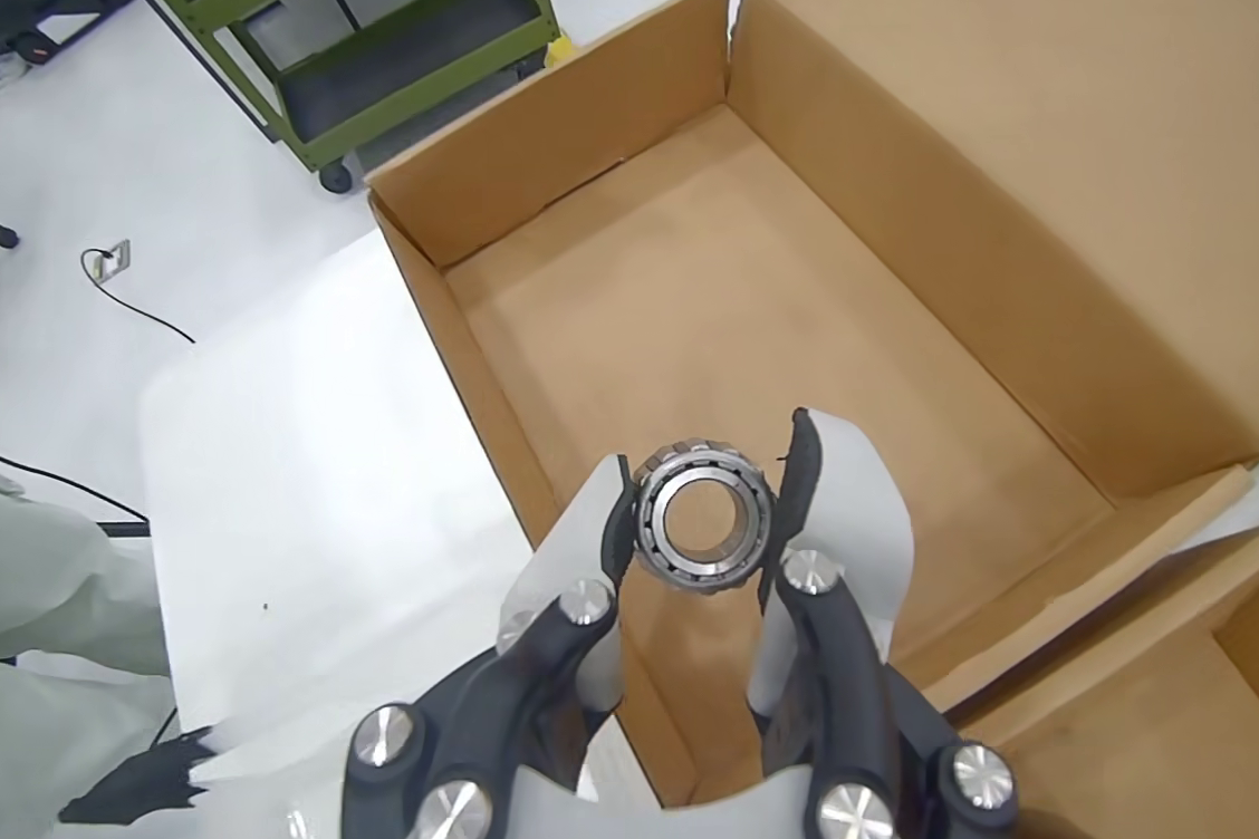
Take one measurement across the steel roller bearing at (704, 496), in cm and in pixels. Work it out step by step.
Actual size ≈ 3.4 cm
Edges: (703, 441), (708, 593)
Size in pixels = √((708 - 703)² + (593 - 441)²) = 152 px
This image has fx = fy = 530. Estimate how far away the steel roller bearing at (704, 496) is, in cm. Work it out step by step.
Depth = focal length × actual size / size in pixels = 530 × 3.4 / 152 = 11.9 cm
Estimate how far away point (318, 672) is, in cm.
25.1
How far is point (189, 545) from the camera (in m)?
0.29
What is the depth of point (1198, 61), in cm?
17.4
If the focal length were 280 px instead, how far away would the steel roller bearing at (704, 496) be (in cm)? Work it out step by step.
Depth = focal length × actual size / size in pixels = 280 × 3.4 / 152 = 6.3 cm
